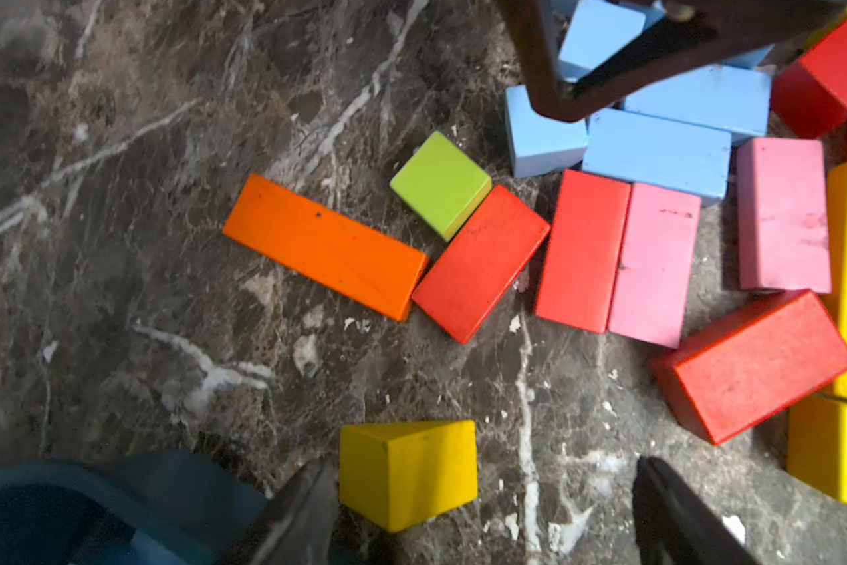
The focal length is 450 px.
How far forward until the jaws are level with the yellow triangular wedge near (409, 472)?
Roughly 4.7 centimeters.
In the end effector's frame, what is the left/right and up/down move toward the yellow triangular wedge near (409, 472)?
Shift 2.5 centimeters to the left and 6.4 centimeters down.
